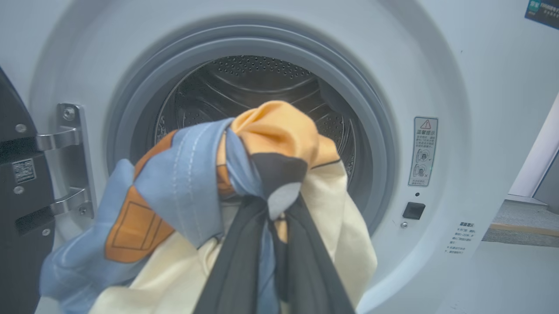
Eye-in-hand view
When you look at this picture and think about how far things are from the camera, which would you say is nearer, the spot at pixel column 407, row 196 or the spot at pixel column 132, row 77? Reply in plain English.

That's the spot at pixel column 132, row 77.

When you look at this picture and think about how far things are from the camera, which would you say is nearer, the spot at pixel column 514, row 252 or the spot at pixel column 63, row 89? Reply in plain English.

That's the spot at pixel column 63, row 89.

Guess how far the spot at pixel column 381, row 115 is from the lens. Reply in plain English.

21.7 cm or so.

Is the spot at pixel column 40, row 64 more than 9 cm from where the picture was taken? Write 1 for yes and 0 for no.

1

